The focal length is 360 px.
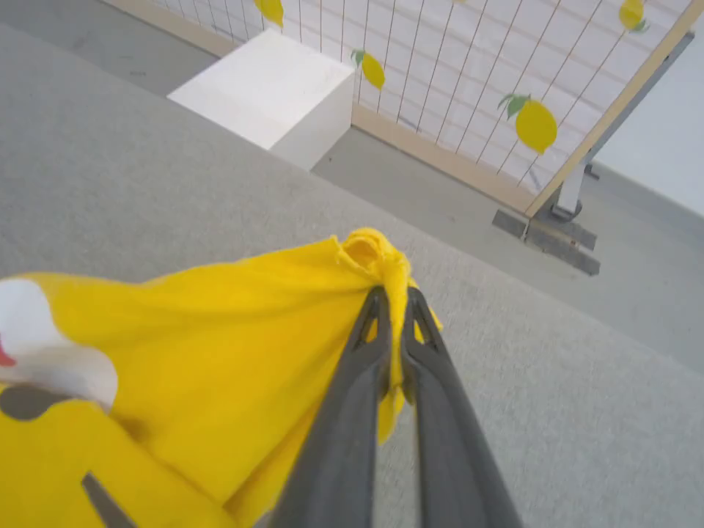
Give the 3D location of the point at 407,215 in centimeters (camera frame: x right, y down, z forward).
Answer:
(11.9, -10.3, 75.7)

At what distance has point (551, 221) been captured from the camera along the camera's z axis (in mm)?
789

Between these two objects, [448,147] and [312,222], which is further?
[448,147]

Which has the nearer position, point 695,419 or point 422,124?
point 695,419

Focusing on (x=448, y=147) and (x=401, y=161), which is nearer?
(x=448, y=147)

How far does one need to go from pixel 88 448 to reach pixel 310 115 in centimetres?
63.6

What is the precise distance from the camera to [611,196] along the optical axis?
82.7cm

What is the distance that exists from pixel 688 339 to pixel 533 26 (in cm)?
71.9

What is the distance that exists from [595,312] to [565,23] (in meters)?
0.533

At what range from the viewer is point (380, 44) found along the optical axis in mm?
664

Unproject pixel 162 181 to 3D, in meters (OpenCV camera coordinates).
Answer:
(-0.149, -0.065, 0.295)

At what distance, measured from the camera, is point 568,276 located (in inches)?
28.92

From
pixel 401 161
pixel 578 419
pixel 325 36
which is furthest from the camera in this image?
pixel 401 161

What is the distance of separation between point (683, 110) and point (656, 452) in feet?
2.325

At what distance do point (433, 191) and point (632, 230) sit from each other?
50.5 cm

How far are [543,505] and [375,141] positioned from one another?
786 mm

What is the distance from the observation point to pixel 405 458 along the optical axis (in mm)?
201

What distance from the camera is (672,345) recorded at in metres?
0.689

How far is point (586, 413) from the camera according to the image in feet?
0.781

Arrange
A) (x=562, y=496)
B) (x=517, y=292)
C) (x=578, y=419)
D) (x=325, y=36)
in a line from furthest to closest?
(x=325, y=36) → (x=517, y=292) → (x=578, y=419) → (x=562, y=496)

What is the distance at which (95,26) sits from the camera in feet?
3.176

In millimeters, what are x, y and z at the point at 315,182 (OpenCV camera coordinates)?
(-31, -72, 323)

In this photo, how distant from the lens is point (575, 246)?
30.42 inches
